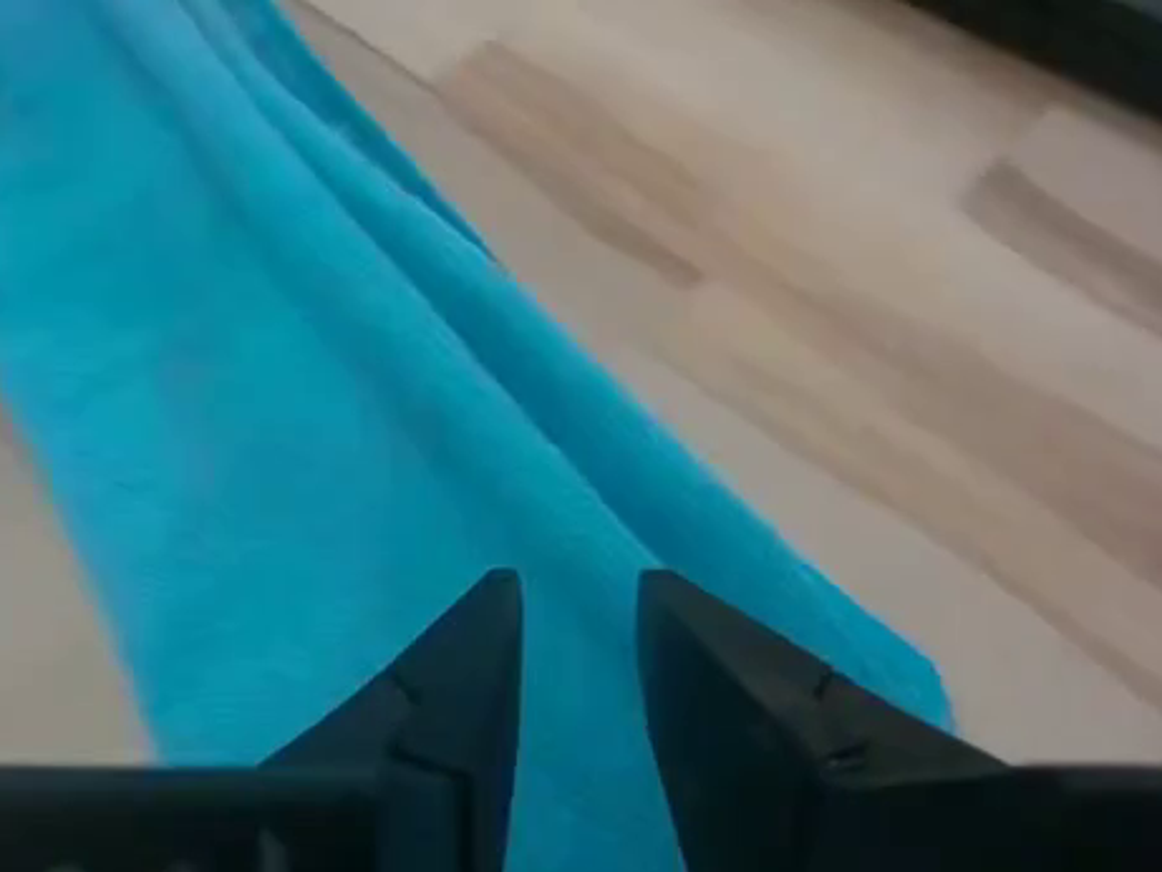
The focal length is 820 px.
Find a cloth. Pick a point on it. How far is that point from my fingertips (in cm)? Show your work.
Where the fingertips would meet: pixel (576, 596), depth ~ 10.9 cm
Cloth: pixel (326, 429), depth ~ 16.6 cm
Forward = object depth - fingertip depth = 16.6 - 10.9 = 5.7 cm
Right of the fingertips ~ -4.5 cm
Down from the fingertips ~ -2.4 cm
Straight-line distance = sqrt(forward**2 + right**2 + down**2) = sqrt(5.7**2 + (-4.5)**2 + (-2.4)**2) = 7.6 cm
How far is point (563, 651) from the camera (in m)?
0.141
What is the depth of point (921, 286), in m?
0.167
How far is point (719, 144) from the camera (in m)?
0.189
